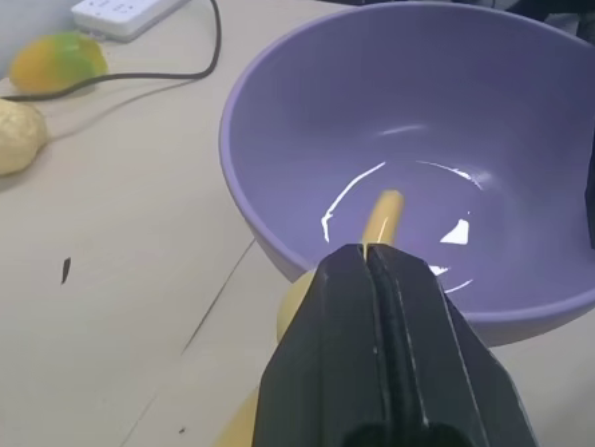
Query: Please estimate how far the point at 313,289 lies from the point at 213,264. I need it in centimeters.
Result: 31.8
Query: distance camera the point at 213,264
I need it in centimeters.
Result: 38.7
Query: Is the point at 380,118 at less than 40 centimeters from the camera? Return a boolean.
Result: True
